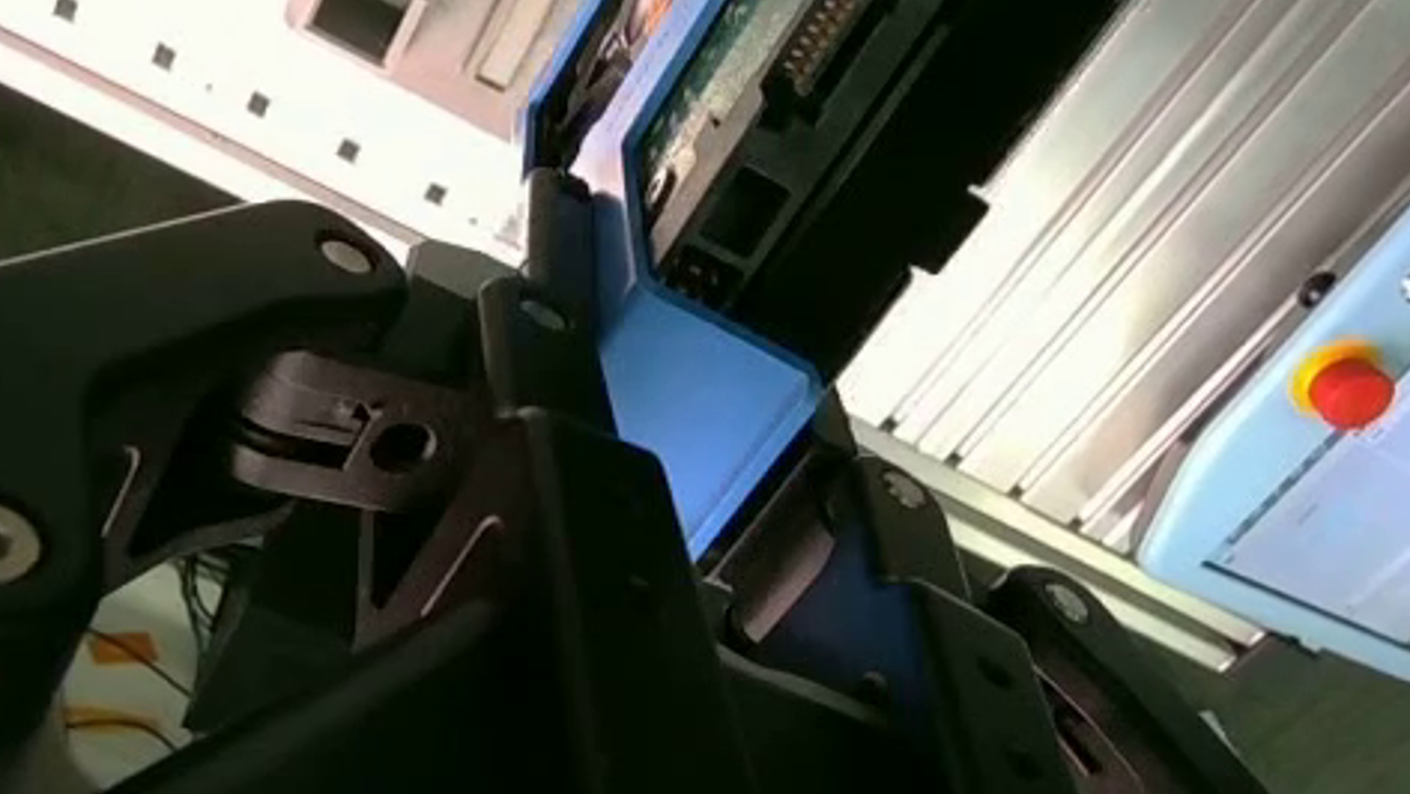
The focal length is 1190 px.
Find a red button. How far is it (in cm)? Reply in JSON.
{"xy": [1348, 392], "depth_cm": 47.9}
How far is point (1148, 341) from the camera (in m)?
0.54
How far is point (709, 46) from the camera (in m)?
0.15
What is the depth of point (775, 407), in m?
0.14
